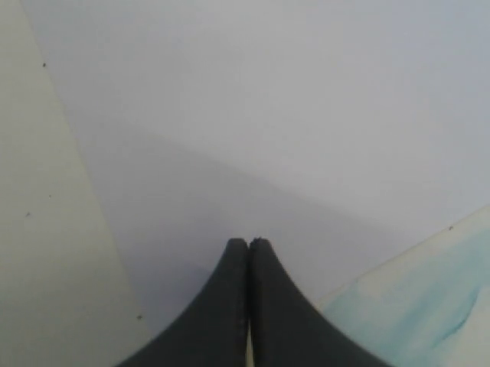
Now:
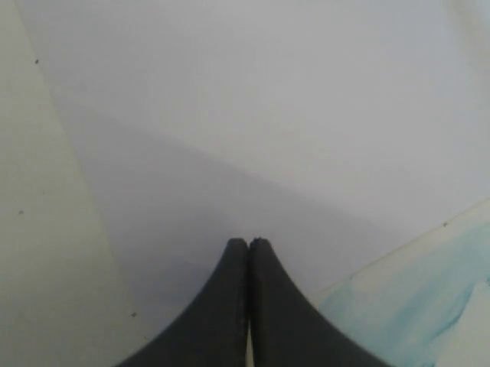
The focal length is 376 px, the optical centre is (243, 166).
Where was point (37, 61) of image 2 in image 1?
[44, 64]
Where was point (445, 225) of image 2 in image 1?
[450, 228]
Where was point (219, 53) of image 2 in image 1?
[224, 56]
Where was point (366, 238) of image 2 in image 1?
[371, 241]
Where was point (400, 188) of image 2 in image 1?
[405, 191]
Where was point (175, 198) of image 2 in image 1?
[181, 200]
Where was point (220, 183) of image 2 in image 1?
[225, 186]
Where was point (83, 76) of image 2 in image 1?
[89, 78]
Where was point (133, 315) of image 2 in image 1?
[138, 317]
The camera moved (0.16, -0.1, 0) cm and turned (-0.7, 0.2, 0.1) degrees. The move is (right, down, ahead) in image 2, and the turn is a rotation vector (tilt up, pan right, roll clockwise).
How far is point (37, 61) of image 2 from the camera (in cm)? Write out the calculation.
Same point in image 1: (44, 64)
Lens distortion: small
Corrected for the turn = (44, 64) rotated by (0.7, -0.2, -0.1) degrees = (41, 59)
Disparity in x = 41 - 37 = 4 px, too small to triangulate
Estimated depth ≈ 13.9 cm
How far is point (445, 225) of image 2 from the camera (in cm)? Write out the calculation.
Same point in image 1: (450, 228)
Lens distortion: small
Corrected for the turn = (450, 228) rotated by (0.7, -0.2, -0.1) degrees = (448, 223)
Disparity in x = 448 - 445 = 3 px, too small to triangulate
Estimated depth ≈ 16.1 cm
